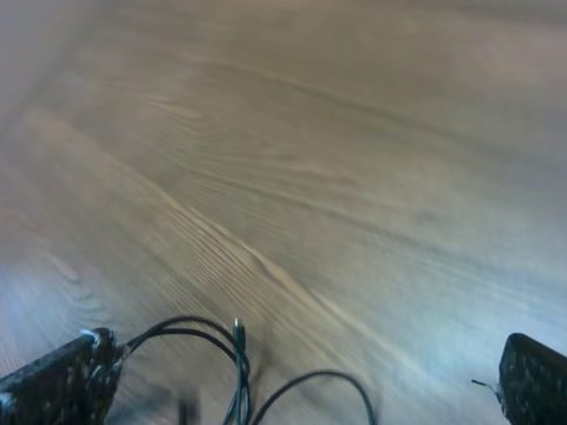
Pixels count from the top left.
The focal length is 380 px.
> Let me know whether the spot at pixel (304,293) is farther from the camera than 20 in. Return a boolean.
False
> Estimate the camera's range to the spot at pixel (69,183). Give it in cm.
65.4 cm.
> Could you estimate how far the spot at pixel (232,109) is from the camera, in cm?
54.6 cm.
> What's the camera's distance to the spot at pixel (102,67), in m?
0.766 m.
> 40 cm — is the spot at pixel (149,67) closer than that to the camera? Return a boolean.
False
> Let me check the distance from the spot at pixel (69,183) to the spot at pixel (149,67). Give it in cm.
23.9 cm.
